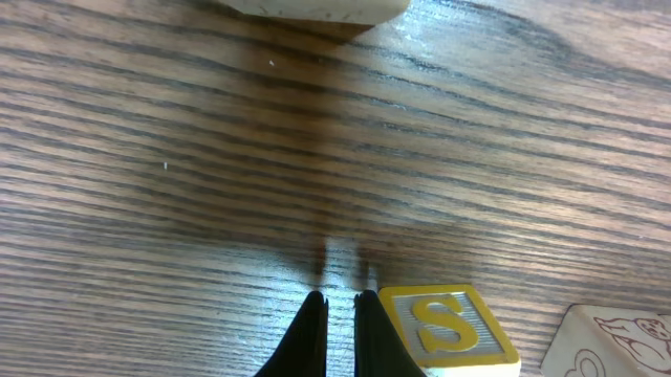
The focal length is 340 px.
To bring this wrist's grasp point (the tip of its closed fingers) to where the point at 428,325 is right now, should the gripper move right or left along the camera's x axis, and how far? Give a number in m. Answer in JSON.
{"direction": "right", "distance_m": 0.024}

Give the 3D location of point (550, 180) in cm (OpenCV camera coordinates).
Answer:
(5.9, -0.2, 9.3)

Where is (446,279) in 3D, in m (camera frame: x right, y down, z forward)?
(0.033, 0.027, 0.104)

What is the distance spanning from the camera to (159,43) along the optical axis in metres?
0.08

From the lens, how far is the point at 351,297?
0.10 meters

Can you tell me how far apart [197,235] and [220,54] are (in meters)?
0.05

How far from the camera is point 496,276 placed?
0.10 metres

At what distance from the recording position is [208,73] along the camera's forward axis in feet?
0.26

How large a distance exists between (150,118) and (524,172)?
98 mm

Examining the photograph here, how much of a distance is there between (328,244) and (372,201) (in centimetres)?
1.8

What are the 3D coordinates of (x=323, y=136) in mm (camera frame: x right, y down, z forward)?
(-3, -13, 86)

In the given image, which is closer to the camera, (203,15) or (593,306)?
(203,15)

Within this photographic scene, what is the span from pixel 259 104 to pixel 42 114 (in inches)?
2.09

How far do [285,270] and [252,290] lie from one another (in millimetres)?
13

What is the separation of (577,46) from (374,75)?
49mm

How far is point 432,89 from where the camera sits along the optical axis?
0.08 metres

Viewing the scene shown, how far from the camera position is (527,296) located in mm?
107

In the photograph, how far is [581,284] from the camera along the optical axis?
106mm

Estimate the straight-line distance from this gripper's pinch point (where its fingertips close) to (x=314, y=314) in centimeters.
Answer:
1.9

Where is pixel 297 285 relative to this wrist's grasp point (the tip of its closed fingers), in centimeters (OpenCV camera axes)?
(-1.1, -0.5, 0.8)

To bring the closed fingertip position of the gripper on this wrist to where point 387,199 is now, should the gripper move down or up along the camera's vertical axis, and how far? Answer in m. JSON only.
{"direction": "up", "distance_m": 0.031}

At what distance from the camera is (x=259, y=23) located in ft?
0.25

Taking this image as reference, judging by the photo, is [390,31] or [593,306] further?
[593,306]

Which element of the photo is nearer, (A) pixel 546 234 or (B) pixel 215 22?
(B) pixel 215 22

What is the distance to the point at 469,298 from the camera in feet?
0.32
